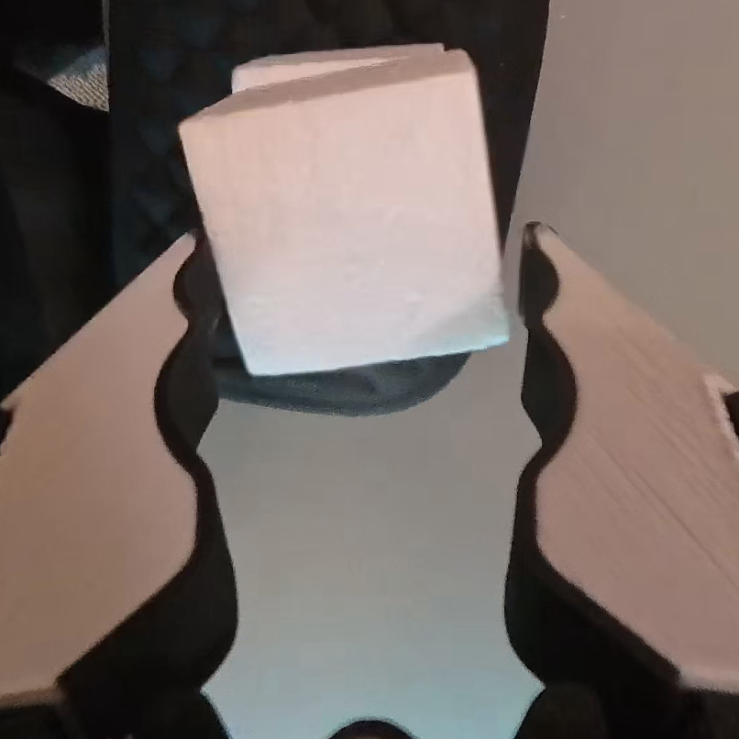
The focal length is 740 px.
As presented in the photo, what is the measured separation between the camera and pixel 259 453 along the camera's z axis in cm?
29.2

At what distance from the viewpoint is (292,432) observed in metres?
0.29

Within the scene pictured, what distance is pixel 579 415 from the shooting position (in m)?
0.09

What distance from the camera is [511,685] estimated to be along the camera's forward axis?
34.1 cm

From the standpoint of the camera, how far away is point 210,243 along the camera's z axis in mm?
126

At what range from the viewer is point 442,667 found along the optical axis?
1.109 ft

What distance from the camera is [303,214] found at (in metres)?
0.12
